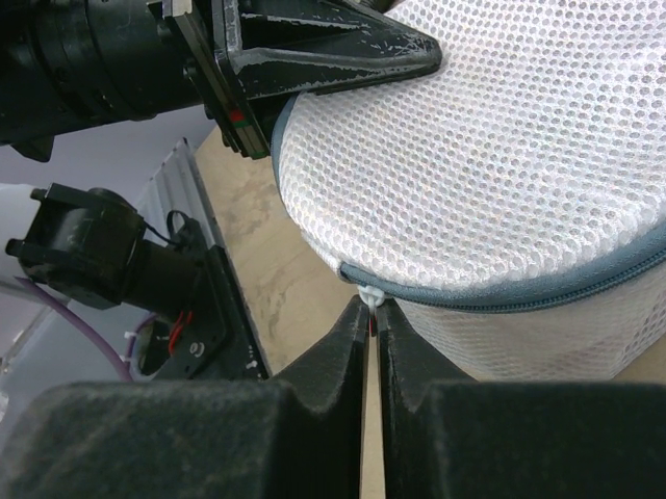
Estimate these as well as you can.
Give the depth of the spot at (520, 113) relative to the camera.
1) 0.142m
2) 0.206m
1
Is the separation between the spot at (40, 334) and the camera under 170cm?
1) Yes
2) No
1
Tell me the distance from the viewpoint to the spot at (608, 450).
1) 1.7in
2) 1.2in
2
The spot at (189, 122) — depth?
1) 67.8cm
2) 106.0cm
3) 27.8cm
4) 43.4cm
1
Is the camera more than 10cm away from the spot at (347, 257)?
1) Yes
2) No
1
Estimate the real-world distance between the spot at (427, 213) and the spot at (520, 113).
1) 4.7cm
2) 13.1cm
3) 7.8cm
1
